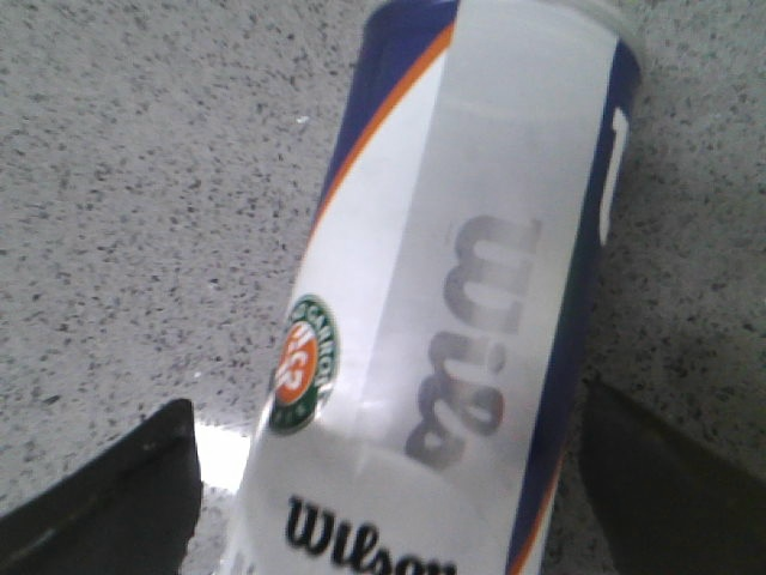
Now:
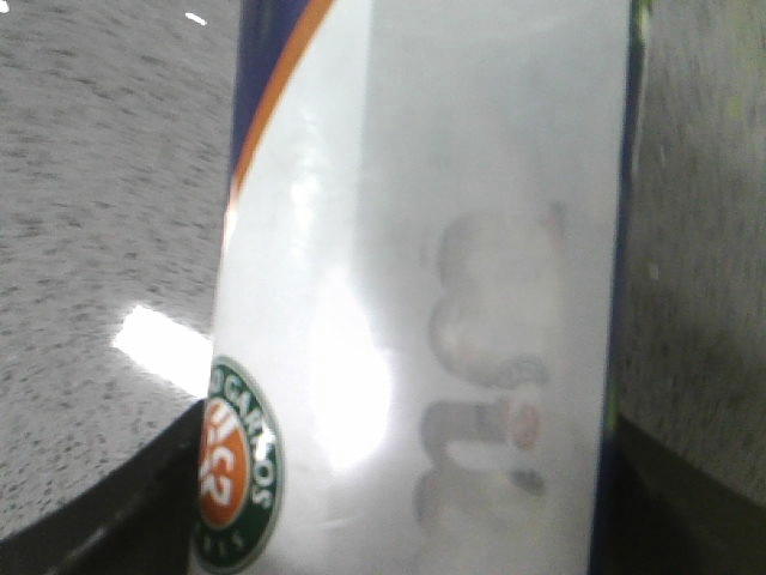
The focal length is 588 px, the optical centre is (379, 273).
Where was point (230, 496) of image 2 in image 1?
moved
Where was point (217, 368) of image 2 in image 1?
moved
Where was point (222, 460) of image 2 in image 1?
moved
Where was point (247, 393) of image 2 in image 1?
moved
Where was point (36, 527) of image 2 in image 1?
on the gripper
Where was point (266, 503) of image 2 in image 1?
moved
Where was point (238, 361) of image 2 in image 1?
moved
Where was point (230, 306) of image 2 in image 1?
moved
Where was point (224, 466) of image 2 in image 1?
moved
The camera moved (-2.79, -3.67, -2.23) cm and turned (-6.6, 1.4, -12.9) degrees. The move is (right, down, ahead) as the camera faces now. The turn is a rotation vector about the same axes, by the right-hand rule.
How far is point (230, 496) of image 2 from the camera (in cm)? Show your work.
Match in image 1: it moved, so can't triangulate
Estimated depth ≈ 8.3 cm
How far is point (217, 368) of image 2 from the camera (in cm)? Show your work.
Match in image 1: it moved, so can't triangulate
Estimated depth ≈ 8.6 cm
